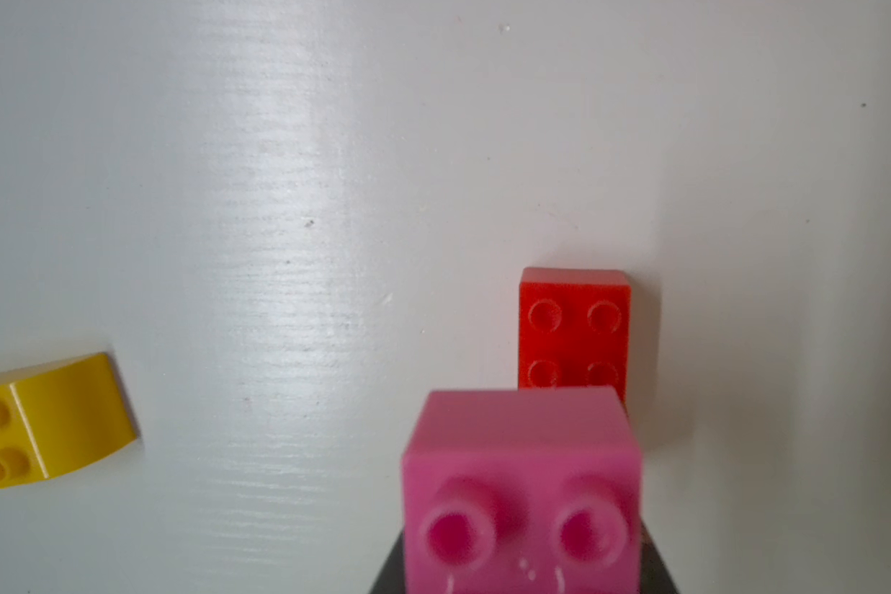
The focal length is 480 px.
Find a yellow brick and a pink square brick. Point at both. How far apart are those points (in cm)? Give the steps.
Yellow brick: pixel (9, 428), depth ≈ 15.0 cm
Pink square brick: pixel (518, 464), depth ≈ 6.4 cm
Offset in the image plane ≈ 15.9 cm
Depth offset = 15.0 - 6.4 = 8.6 cm
Straight-line distance = sqrt(offset in the image plane^2 + depth offset^2) = sqrt(15.9^2 + 8.6^2) = 18.1 cm
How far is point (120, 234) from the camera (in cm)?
15.4
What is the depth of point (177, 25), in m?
0.141
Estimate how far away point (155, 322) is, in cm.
16.0
